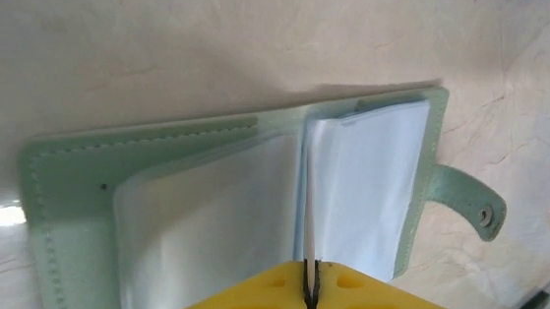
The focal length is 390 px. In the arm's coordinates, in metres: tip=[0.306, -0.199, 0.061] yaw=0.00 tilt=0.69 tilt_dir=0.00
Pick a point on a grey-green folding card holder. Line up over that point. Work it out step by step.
Grey-green folding card holder: pixel (71, 173)
Spot straight below the gripper: (228, 206)
Error right in the picture ~ -0.038 m
Error up in the picture ~ 0.026 m
Picture right, in the arm's axes = (cos(yaw), sin(yaw)) = (cos(0.00), sin(0.00)) = (1.000, 0.000)
Picture up, in the arm's axes = (-sin(yaw), cos(yaw)) = (0.000, 1.000)
Move = error right * picture right + error up * picture up = -0.038 * (1.000, 0.000) + 0.026 * (0.000, 1.000) = (-0.038, 0.026) m
New position = tip + move = (0.306, -0.199) + (-0.038, 0.026) = (0.268, -0.173) m
Length of the move = sqrt((-0.038)**2 + 0.026**2) = 0.046 m
Lined up before the move (within 0.02 m)? 0.046 >= 0.02, so no
